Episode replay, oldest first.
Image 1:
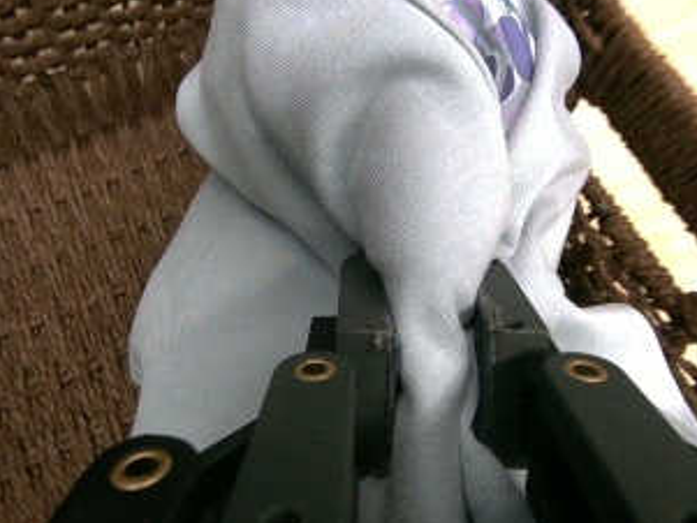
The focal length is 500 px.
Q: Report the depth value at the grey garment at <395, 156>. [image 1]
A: approx. 0.088 m
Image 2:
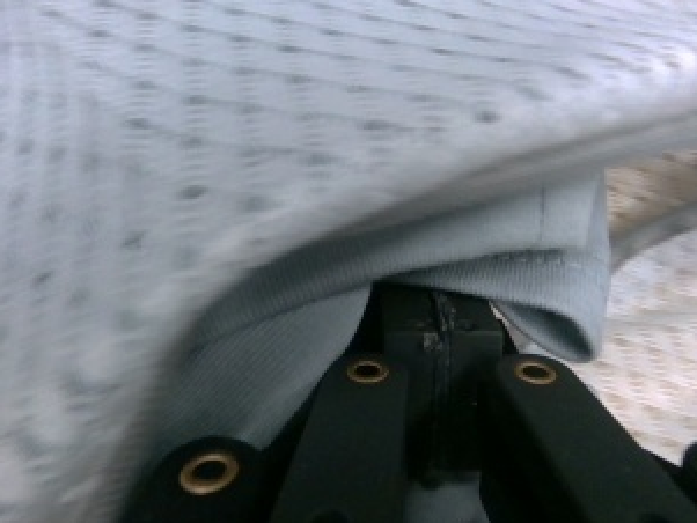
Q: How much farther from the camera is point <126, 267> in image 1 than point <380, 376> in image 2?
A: 0.155 m
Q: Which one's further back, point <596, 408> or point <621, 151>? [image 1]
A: point <621, 151>
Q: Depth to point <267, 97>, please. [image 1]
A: approx. 0.100 m
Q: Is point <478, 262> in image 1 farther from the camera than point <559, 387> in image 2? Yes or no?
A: yes
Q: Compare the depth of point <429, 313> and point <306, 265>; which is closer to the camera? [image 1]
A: point <429, 313>
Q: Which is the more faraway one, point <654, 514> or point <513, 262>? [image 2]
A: point <513, 262>
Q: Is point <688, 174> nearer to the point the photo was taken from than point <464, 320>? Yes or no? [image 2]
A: no
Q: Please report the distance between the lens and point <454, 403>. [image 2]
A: approx. 0.078 m
